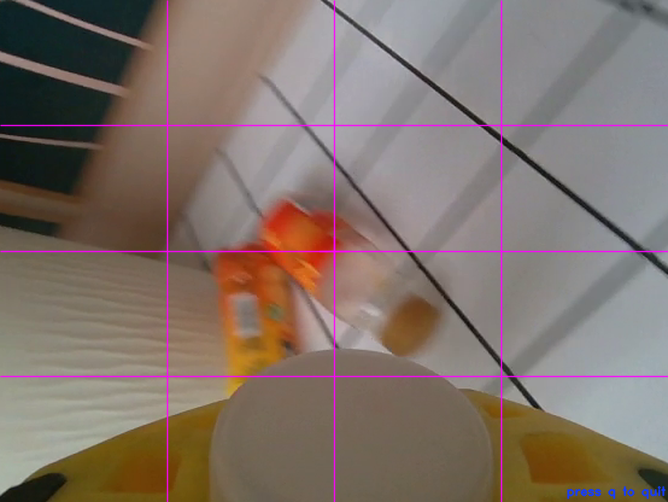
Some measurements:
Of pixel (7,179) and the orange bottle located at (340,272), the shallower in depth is the orange bottle located at (340,272).
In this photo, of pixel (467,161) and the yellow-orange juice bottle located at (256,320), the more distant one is the yellow-orange juice bottle located at (256,320).
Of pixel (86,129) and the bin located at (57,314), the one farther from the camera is pixel (86,129).
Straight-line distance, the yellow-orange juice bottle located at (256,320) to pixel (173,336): 7.7 centimetres.
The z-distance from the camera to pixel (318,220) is 35.1 centimetres.
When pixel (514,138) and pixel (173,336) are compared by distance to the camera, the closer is pixel (514,138).
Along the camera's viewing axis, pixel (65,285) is 35.4 centimetres out.
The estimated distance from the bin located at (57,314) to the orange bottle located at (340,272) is 20.3 centimetres.
